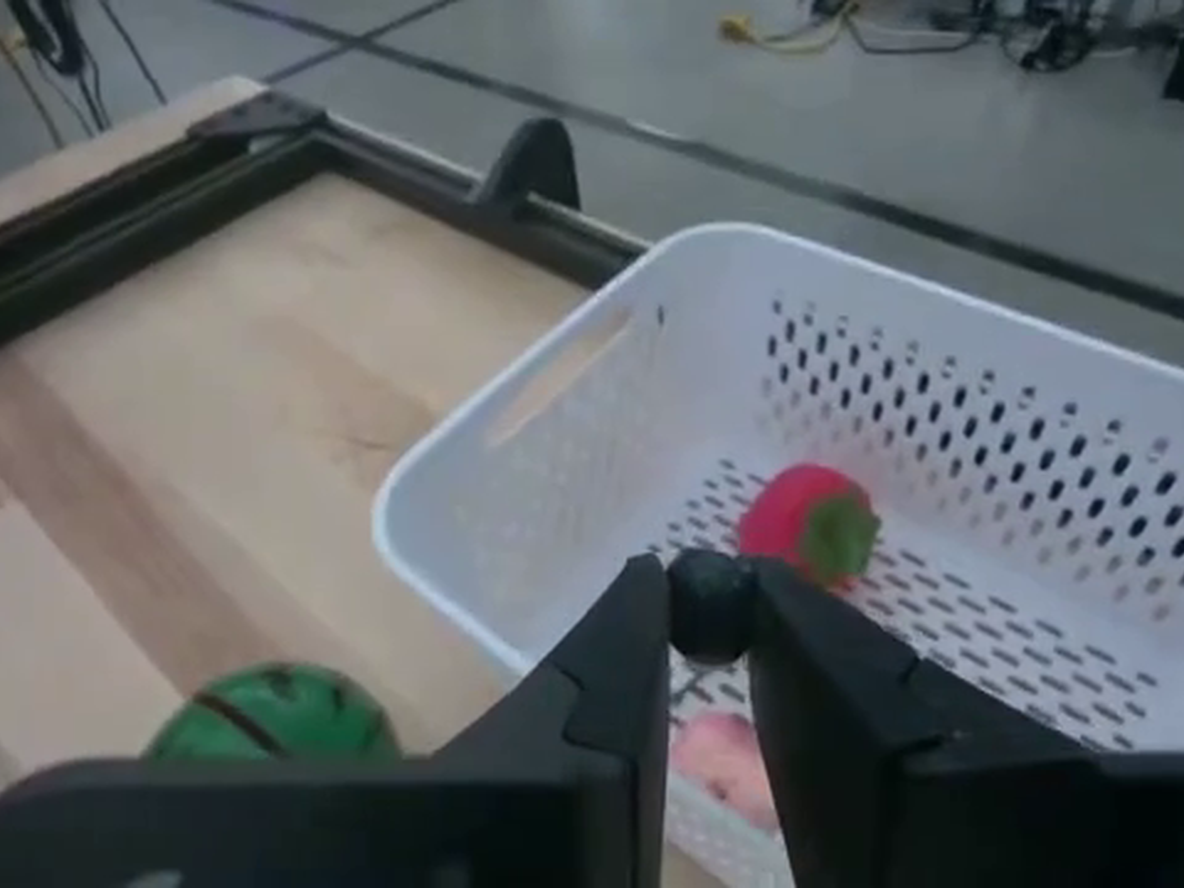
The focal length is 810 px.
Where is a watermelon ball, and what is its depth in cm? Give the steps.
Position in the image: (284, 711)
Endpoints: (179, 711), (383, 713)
Span in the image = √((383 − 179)² + (713 − 711)²) = 204 px
Real span ≈ 4.5 cm
Depth = focal length × real span ÷ span in the image = 810 × 4.5 ÷ 204 = 17.9 cm
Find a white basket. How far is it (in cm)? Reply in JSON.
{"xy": [1145, 563], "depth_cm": 22.9}
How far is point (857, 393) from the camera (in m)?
0.259
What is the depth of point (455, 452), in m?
0.199
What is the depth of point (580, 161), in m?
2.047
